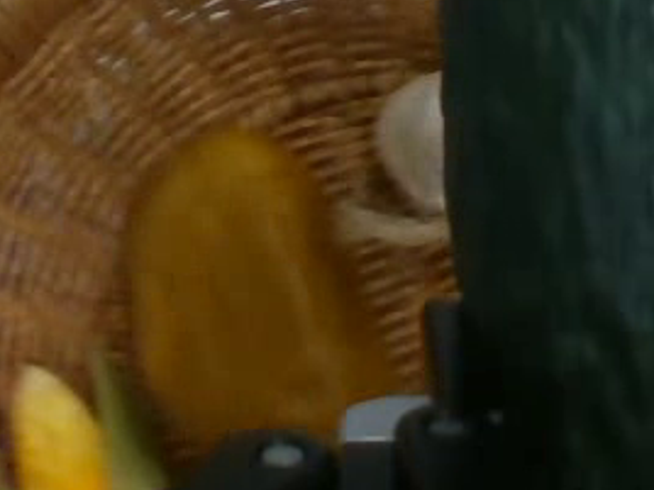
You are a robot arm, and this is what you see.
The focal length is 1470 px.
- Tell me: the surface at (194, 379) or the cucumber located at (591, 71), which is nearer the camera? Tell me briefly.
- The cucumber located at (591, 71), I think.
- Tell me: the surface at (467, 461) or the surface at (418, 281), which is nearer the camera? Tell me briefly.
- The surface at (467, 461), I think.
- Tell me: the surface at (91, 444) or the surface at (572, 396), which is nearer the camera? Tell me briefly.
- The surface at (572, 396), I think.
- Could you estimate how far the surface at (623, 340) is from the camera? Answer in a sentence.
- Its depth is about 14.7 centimetres.
- How far does the surface at (499, 310) lie from the point of view of this shot? Tell me briefly.
- About 15.1 centimetres from the camera.
